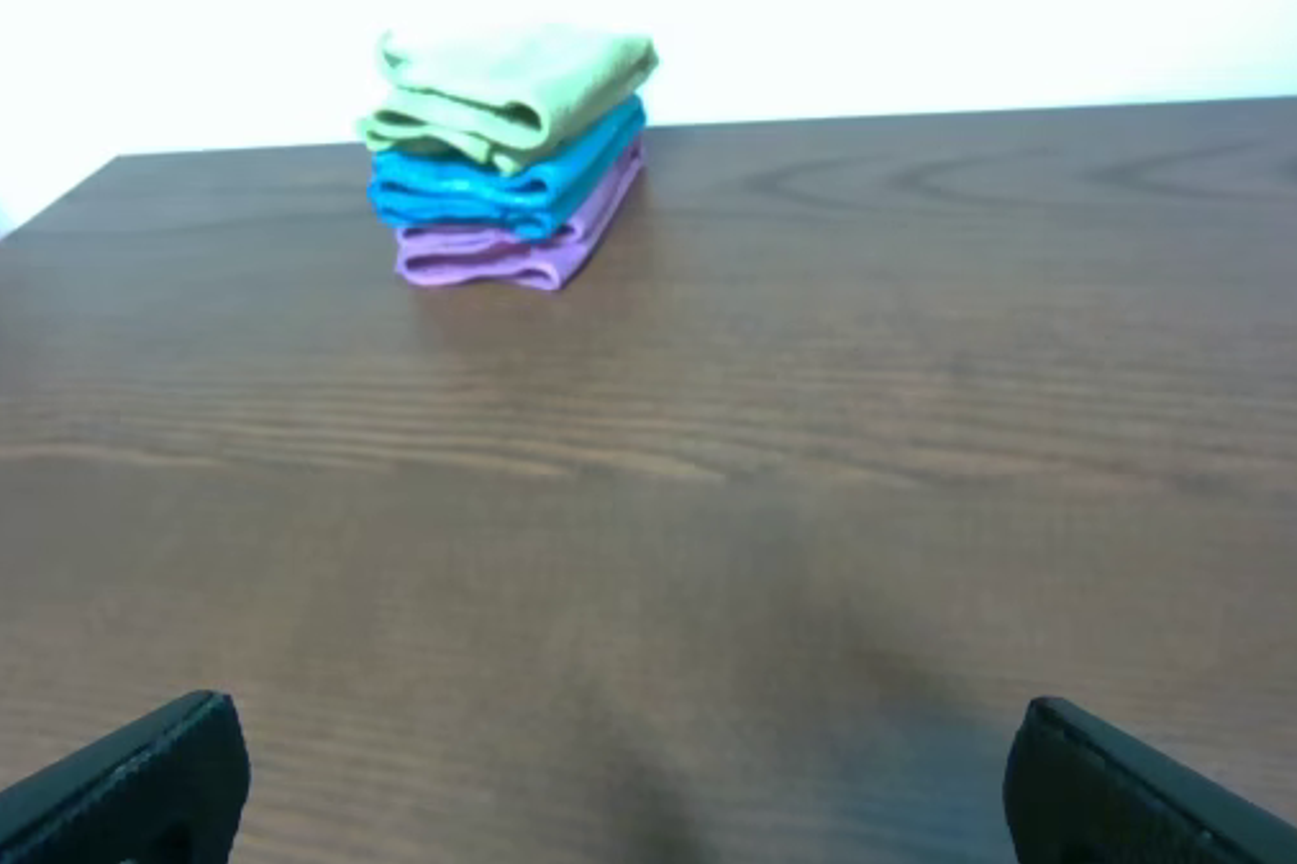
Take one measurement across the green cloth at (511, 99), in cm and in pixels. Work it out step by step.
Physical size: about 12.5 cm
Opposite edges: (385, 99), (621, 99)
Size in pixels = 621 - 385 = 236 px
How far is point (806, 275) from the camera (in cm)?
42.6
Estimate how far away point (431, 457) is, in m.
0.35
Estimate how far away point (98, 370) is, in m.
0.44
